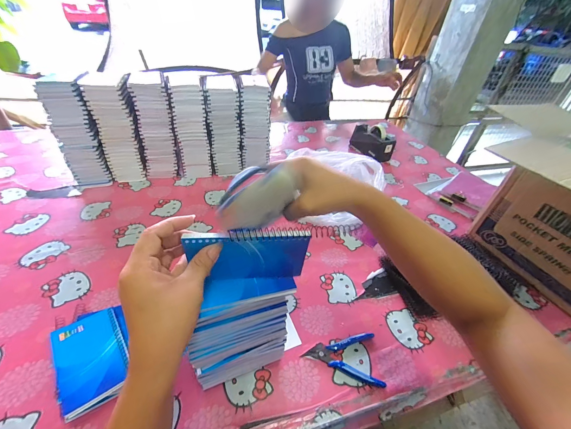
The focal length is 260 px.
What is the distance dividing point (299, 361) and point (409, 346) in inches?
8.31

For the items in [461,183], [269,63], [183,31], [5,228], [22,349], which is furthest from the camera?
[183,31]

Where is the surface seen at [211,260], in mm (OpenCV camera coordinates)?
(-74, 46, 256)

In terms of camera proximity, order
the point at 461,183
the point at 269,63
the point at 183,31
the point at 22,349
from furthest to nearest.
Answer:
the point at 183,31 > the point at 269,63 > the point at 461,183 > the point at 22,349

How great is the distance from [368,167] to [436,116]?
1.536 meters

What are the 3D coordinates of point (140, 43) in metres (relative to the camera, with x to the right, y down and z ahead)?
(-0.843, -0.992, 1.493)

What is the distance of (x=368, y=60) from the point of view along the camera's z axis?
6.054ft

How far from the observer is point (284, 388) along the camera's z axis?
41.2cm

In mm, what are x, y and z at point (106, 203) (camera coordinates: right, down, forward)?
(-513, -32, 736)

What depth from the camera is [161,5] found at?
1504 mm

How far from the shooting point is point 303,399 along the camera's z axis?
1.311ft

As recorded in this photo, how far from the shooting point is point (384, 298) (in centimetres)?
55.3

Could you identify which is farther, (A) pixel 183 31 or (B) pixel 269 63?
(A) pixel 183 31

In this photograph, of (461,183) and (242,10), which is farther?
(242,10)

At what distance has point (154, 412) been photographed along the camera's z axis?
0.188 m

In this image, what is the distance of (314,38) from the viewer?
1.336 m

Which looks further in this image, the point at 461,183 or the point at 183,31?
the point at 183,31

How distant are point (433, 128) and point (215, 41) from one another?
1.716m

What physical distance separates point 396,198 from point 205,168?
2.099ft

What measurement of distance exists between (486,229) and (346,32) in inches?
49.14

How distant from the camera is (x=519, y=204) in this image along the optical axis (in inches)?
23.58

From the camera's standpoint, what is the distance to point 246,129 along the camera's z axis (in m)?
0.824

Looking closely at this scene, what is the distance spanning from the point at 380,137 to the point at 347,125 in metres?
0.521
